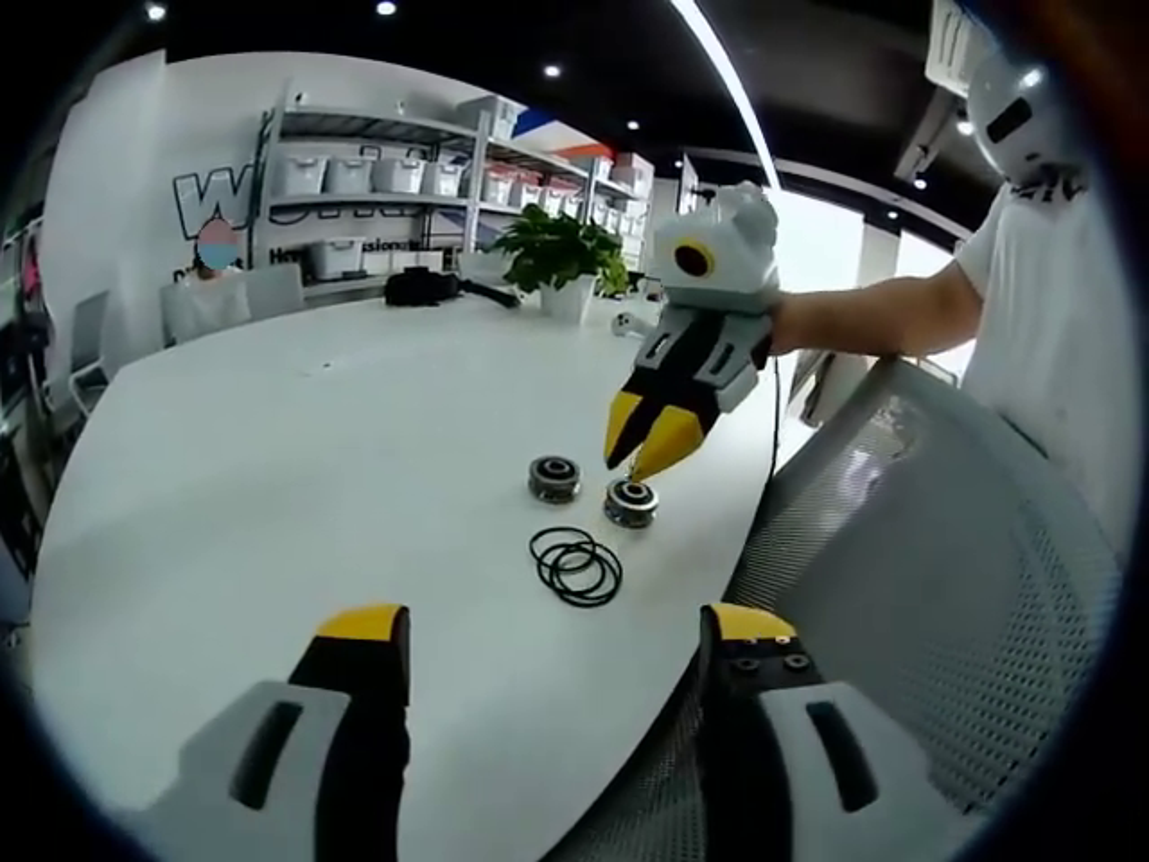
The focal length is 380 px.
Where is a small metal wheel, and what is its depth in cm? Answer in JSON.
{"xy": [552, 476], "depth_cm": 29.9}
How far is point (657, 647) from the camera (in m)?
0.190
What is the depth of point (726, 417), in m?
0.511
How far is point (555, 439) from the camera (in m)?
0.387
